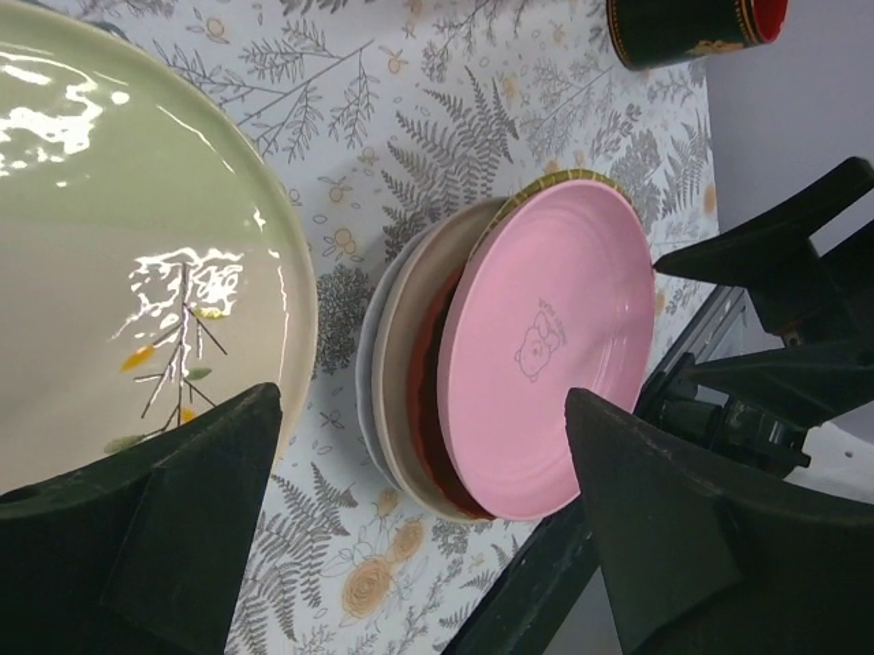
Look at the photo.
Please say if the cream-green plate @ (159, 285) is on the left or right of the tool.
left
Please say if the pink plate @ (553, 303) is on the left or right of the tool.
right
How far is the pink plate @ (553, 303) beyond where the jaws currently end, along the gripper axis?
13.8 cm
